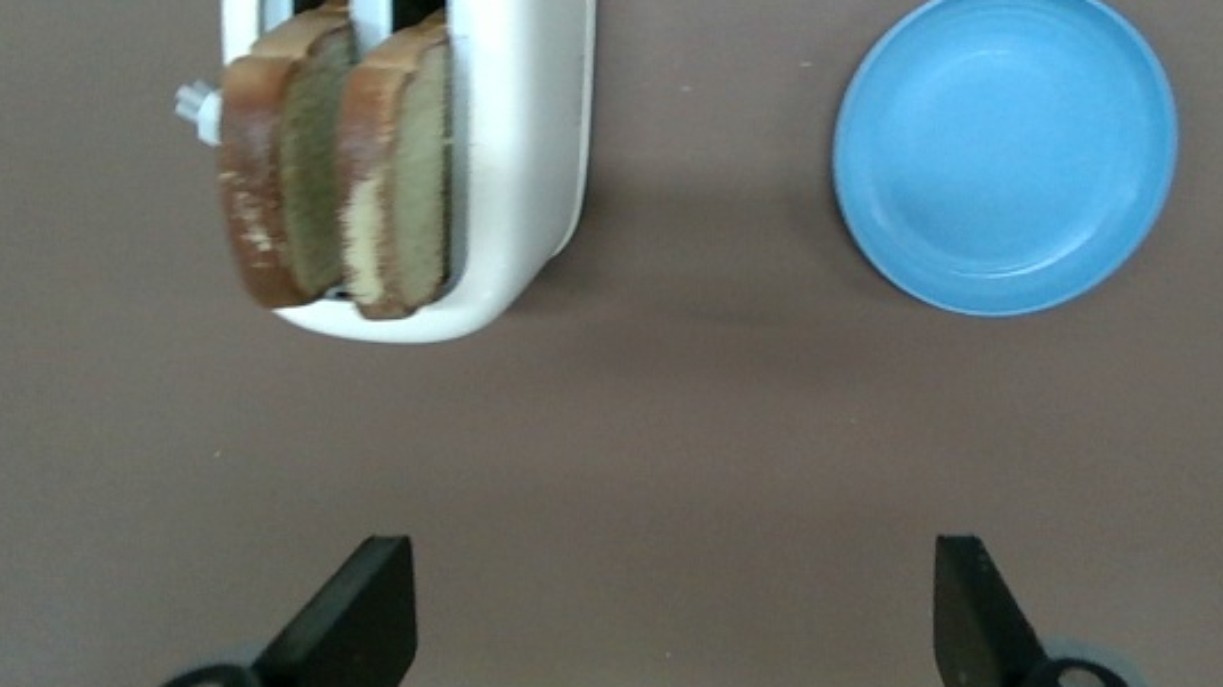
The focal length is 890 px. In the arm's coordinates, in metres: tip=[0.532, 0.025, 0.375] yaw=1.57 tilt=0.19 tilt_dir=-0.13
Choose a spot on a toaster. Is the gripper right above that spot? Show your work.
Toaster: at (525, 85)
Going straight down, the gripper lands at: (730, 146)
Gap right in the picture ≈ -0.084 m
Gap up in the picture ≈ 0.058 m
Picture right, in the arm's axes = (cos(yaw), sin(yaw)) = (cos(1.57), sin(1.57)) = (0.001, 1.000)
Picture up, in the arm's axes = (-sin(yaw), cos(yaw)) = (-1.000, 0.001)
Move = gap right × picture right + gap up × picture up = -0.084 × (0.001, 1.000) + 0.058 × (-1.000, 0.001) = (-0.058, -0.084) m
Goal = tip + move = (0.532, 0.025) + (-0.058, -0.084) = (0.474, -0.059) m
Length of the move = √((-0.058)² + (-0.084)²) = 0.102 m
Lined up (within 0.02 m)? 0.102 ≥ 0.02, so no
